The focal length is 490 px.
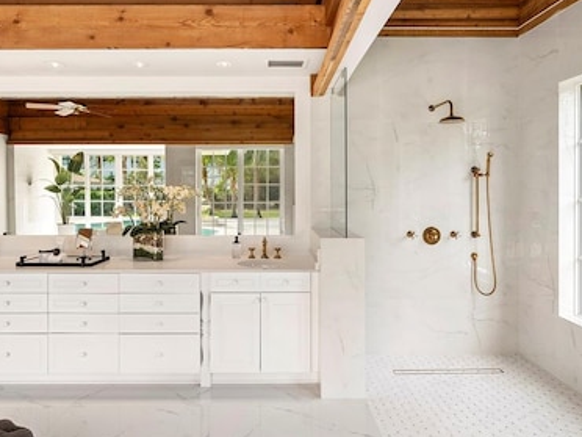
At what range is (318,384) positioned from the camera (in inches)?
144

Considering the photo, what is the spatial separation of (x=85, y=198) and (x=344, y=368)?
2.54 m

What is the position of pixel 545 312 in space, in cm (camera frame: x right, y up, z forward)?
(201, -73, 395)

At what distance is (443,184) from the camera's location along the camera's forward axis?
167 inches

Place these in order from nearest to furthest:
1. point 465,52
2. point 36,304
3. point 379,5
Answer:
point 379,5, point 36,304, point 465,52

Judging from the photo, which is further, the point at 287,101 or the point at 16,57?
the point at 287,101

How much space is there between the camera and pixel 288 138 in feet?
13.7

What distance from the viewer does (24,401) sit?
3.39m

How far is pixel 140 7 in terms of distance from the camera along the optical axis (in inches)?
128

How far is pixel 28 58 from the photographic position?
3519mm

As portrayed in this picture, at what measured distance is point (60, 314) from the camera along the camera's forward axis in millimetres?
3543

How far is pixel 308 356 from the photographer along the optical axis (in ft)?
11.8

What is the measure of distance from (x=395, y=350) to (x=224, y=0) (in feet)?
10.3

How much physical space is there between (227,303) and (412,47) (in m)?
2.62

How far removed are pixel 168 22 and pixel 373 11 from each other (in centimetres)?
158

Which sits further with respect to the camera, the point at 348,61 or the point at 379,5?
the point at 348,61

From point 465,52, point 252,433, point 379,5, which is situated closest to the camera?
point 379,5

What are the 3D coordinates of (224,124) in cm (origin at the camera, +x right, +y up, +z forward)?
(-57, 81, 416)

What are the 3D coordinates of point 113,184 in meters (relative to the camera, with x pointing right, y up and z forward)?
(-1.52, 0.30, 4.19)

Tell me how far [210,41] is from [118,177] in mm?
1559

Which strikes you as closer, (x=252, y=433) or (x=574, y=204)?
(x=252, y=433)

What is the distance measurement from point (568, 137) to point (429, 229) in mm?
1276

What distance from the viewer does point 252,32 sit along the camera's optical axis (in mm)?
3284
